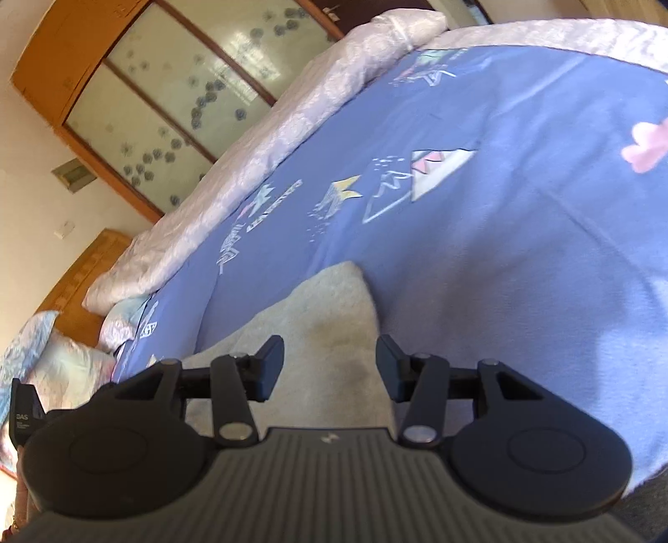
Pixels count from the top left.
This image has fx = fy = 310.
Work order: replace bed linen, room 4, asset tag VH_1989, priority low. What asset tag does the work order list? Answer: VH_1989
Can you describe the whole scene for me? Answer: A two-fingered black gripper is in front of a bed with a blue printed sheet, and a piece of grey cloth lies just beyond its fingers. A pale patterned quilt runs along the far side of the bed, with pillows near the wooden headboard. Behind it stands a wooden wardrobe with frosted panels, and the whole view is tilted.
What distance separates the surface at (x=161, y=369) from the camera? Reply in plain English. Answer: The surface at (x=161, y=369) sits about 7.8 centimeters away.
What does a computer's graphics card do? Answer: It processes and renders the images that are shown on the screen.
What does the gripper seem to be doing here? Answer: It seems to be handling or about to grasp a grey cloth on the bed, perhaps to fold or move it.
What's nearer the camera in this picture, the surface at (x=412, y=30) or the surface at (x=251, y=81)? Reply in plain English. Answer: The surface at (x=412, y=30), by the look of it.
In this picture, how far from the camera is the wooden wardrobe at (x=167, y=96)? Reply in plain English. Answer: Around 166.4 centimeters.
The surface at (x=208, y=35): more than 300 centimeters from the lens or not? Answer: No.
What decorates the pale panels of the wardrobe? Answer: The panels have dark, flower-like shapes scattered over them.
